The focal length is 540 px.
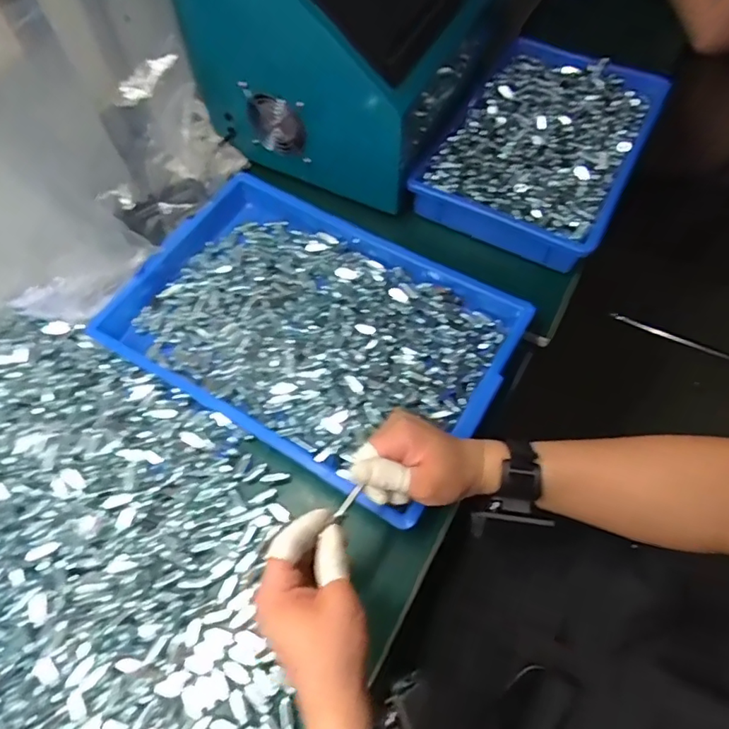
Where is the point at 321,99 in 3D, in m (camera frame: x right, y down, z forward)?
(-0.050, -0.306, 0.621)

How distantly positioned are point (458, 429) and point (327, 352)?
16.6 cm

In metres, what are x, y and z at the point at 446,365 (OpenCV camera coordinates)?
(0.092, 0.001, 0.608)

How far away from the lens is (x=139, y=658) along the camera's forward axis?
1.532 ft

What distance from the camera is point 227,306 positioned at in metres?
0.644

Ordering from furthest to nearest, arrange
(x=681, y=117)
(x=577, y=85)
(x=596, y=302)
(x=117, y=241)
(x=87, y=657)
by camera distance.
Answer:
(x=596, y=302) → (x=681, y=117) → (x=577, y=85) → (x=117, y=241) → (x=87, y=657)

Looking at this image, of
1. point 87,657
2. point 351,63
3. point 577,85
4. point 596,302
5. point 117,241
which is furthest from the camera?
point 596,302

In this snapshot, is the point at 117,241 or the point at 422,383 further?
the point at 117,241

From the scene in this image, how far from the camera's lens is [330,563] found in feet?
1.339

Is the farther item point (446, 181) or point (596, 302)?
point (596, 302)

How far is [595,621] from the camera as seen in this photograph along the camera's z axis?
0.479 meters

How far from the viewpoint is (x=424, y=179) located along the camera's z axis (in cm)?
69.5

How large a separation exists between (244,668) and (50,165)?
565 millimetres

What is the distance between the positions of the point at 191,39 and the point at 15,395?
46.0cm

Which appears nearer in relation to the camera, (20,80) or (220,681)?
(220,681)

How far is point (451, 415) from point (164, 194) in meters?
0.477

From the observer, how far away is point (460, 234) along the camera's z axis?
28.05 inches

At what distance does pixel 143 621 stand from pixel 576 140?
0.766 m

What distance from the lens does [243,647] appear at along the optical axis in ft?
1.568

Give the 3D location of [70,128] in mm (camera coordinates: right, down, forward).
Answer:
(-339, -272, 619)

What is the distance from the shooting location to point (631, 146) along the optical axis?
2.350 feet

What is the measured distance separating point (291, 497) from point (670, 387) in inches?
47.27

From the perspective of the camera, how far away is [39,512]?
528mm
